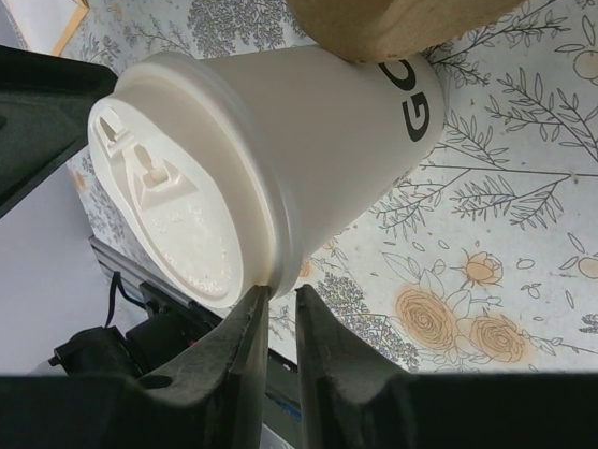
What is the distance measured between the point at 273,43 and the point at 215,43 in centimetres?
5.7

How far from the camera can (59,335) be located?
767 millimetres

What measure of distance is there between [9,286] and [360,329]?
2.031 feet

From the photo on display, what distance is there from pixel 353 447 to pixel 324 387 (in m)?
0.019

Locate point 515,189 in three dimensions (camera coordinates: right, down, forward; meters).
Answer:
(0.089, -0.014, 0.193)

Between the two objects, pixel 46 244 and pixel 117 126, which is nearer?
pixel 117 126

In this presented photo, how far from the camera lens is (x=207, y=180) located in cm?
13.0

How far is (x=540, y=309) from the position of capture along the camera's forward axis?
0.208 m

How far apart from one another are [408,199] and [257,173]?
126mm

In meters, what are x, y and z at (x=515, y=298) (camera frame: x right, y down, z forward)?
(0.099, 0.034, 0.215)

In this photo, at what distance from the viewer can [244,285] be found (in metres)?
0.144

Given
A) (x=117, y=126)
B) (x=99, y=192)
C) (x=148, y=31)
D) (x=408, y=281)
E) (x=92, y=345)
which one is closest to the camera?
(x=117, y=126)

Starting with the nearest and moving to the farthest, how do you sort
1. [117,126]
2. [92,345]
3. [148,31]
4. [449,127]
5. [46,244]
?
[117,126] → [449,127] → [148,31] → [92,345] → [46,244]

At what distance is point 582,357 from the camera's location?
203 mm

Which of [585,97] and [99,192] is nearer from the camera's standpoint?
[585,97]

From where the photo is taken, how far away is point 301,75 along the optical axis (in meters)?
0.158

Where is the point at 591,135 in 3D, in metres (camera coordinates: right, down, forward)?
(0.102, -0.031, 0.165)

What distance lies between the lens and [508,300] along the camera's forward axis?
21.9 cm

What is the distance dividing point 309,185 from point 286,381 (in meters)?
0.327

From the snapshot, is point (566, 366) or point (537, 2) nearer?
point (537, 2)

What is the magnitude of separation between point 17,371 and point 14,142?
2.379 feet

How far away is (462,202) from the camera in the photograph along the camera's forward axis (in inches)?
8.46

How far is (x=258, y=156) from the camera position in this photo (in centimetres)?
13.1
